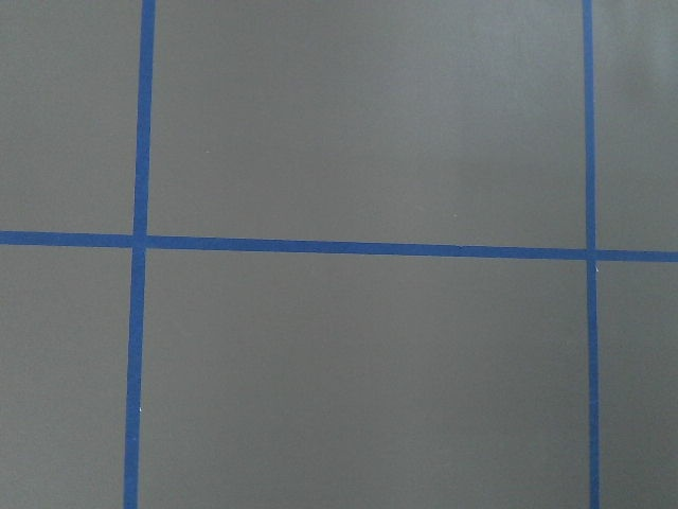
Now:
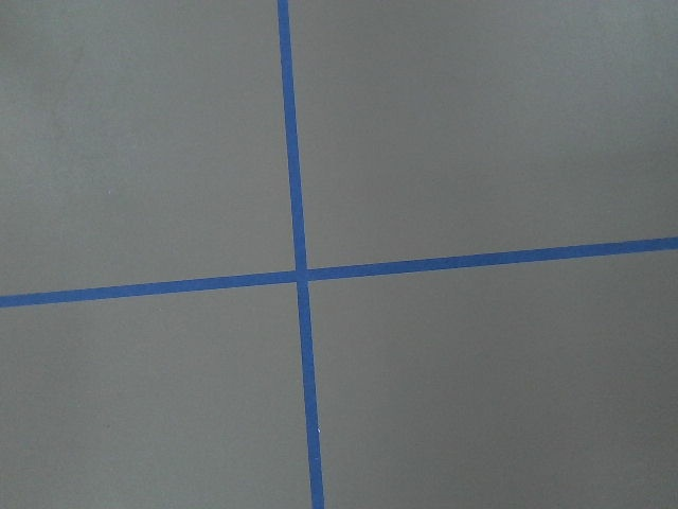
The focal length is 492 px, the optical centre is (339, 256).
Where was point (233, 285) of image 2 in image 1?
[56, 243]
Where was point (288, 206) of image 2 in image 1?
[132, 163]
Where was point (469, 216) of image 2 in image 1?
[325, 202]
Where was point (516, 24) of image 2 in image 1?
[396, 15]
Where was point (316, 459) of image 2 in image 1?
[133, 438]
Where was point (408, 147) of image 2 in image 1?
[272, 121]
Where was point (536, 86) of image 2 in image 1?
[406, 82]
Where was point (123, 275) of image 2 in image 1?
out of view
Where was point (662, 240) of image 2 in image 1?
[495, 248]
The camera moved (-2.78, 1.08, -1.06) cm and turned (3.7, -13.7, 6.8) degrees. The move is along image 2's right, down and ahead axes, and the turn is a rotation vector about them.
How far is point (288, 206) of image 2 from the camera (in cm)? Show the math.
Match in image 1: (132, 163)
Lens distortion: small
Without the rotation = (132, 163) rotated by (-3.7, 13.7, -6.8) degrees = (254, 217)
Shift in x = 254 - 288 = -34 px
Pixels from centre = 254 - 339 = -85 px
Depth = (focal length * move right - pixels from centre * move ahead) / shift = (492 * (-2.78) - (-85) * (-1.06)) / (-34) = (-1367.76 - 90.1) / (-34) = -1457.86 / (-34) = 42.9 cm
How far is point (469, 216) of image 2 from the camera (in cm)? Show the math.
Match in image 1: (325, 202)
Lens distortion: small
Without the rotation = (325, 202) rotated by (-3.7, 13.7, -6.8) degrees = (439, 228)
Shift in x = 439 - 469 = -30 px
Pixels from centre = 439 - 339 = 100 px
Depth = (focal length * move right - pixels from centre * move ahead) / shift = (492 * (-2.78) - 100 * (-1.06)) / (-30) = (-1367.76 - (-106)) / (-30) = -1261.76 / (-30) = 42.1 cm
